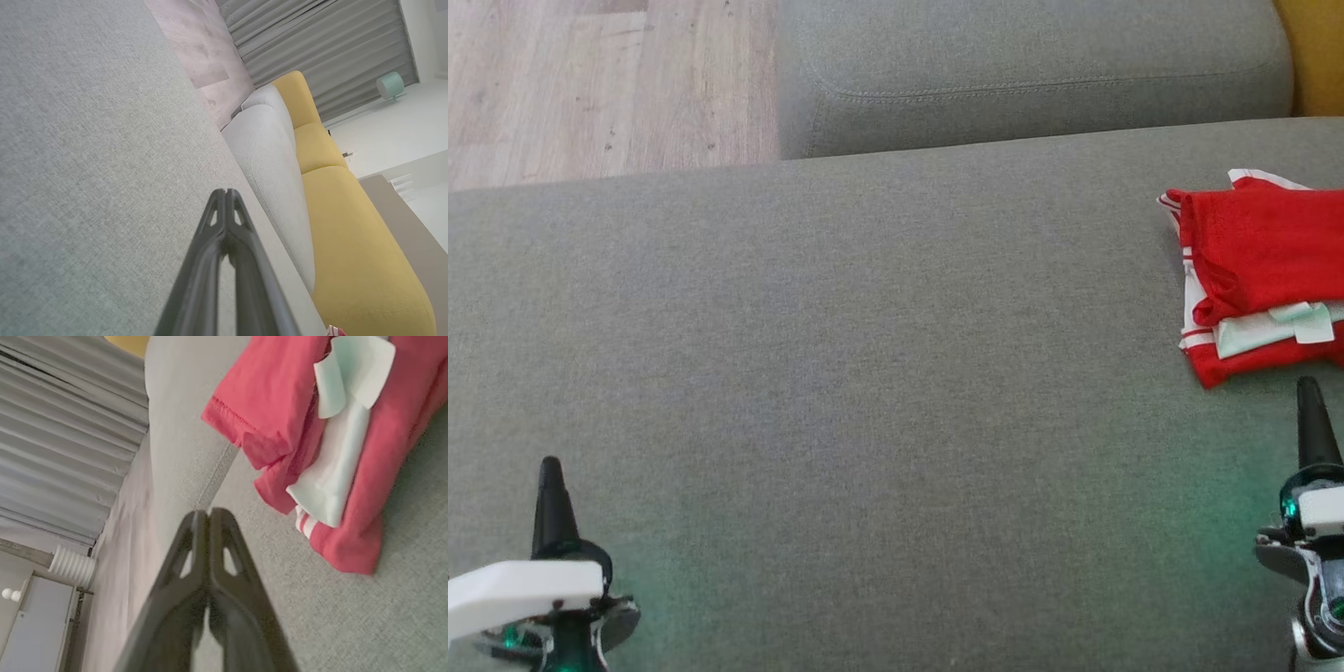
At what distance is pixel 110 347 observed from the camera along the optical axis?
136.99 inches

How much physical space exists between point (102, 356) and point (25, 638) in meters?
2.295

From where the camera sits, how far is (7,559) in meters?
3.482

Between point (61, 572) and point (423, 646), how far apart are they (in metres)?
3.447

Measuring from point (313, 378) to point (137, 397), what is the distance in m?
3.715

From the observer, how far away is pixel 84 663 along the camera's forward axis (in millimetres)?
2586

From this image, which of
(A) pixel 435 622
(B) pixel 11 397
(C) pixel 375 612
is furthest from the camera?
(B) pixel 11 397

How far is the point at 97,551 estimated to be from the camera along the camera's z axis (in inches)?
148.99

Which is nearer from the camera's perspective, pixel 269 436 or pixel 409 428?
pixel 409 428

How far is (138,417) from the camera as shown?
378.6 cm

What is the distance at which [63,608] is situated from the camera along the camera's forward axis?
2.929 meters

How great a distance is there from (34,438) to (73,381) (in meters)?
0.655

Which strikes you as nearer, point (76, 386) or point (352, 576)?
point (352, 576)

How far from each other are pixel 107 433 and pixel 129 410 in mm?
303

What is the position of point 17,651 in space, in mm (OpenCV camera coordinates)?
(-1226, 874, 2461)

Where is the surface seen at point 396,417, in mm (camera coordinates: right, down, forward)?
(67, -34, 165)

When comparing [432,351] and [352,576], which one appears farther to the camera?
[352,576]

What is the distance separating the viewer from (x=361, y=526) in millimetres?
182

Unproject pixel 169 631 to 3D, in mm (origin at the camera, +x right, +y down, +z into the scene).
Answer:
(-9, 21, 70)

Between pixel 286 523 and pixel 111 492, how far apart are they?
13.039ft

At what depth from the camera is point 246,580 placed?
3.20 inches

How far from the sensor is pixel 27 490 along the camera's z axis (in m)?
3.930

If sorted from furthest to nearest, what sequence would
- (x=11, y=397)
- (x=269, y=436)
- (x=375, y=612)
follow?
(x=11, y=397) → (x=269, y=436) → (x=375, y=612)
